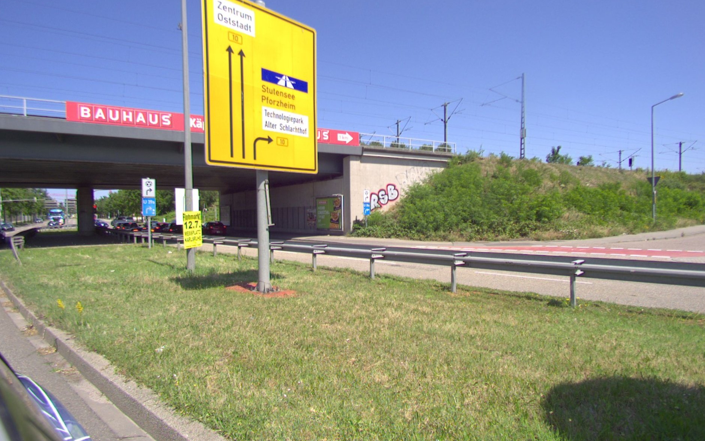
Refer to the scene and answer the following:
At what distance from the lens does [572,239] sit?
22.5 meters

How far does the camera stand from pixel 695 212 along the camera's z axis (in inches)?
1202

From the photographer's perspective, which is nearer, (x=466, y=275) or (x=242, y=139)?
(x=242, y=139)

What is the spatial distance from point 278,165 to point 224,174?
2255 cm

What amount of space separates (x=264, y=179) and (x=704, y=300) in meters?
29.3

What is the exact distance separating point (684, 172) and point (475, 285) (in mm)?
59154

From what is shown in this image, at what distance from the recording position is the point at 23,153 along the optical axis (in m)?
20.3

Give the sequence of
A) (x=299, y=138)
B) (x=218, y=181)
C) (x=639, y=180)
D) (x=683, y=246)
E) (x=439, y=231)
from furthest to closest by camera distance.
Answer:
(x=639, y=180), (x=218, y=181), (x=439, y=231), (x=683, y=246), (x=299, y=138)

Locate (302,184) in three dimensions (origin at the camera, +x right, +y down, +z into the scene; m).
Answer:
(-4.97, -3.47, 37.16)

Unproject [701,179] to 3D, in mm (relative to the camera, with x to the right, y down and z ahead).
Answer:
(46267, -5302, 50056)

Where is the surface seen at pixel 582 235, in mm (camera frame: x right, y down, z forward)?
(13951, 869, 22860)

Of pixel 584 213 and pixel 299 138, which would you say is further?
pixel 584 213

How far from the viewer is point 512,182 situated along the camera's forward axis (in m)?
27.2

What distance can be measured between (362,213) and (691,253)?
17859 mm

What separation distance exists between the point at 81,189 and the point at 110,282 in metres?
39.3

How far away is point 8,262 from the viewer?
13216mm

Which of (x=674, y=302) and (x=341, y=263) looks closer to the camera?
(x=674, y=302)

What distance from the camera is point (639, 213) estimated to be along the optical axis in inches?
1215

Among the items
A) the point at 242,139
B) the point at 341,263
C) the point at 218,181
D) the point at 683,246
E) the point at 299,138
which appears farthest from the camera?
the point at 218,181

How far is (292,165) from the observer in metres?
7.55

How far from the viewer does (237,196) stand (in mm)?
46441

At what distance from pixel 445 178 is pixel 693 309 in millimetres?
21959

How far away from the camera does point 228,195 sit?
2046 inches
